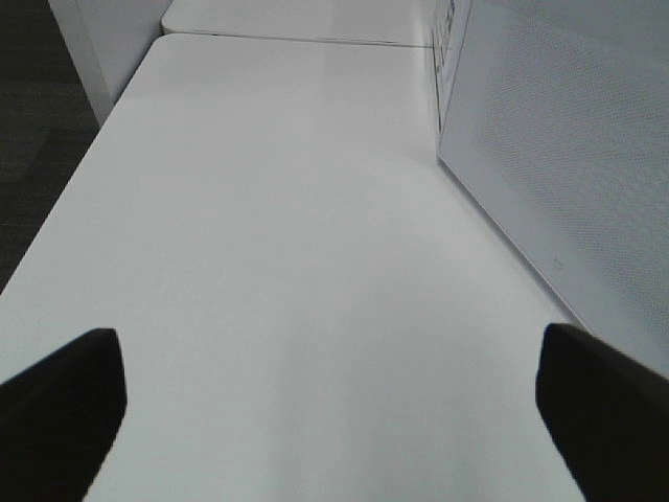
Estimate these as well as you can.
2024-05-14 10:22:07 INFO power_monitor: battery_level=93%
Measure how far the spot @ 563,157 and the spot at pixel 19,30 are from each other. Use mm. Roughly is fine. 2085 millimetres
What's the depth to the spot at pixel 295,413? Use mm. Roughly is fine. 353 millimetres
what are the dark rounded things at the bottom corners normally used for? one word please gripping
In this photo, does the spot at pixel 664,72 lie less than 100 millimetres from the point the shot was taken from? no
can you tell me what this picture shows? it's a close view of an empty white surface with a grey panel on the right, a bit of dark floor on the left and two black shapes poking in at the bottom corners.
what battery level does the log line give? 93%
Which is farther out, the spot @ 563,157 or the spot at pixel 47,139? the spot at pixel 47,139
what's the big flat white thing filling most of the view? a white tabletop
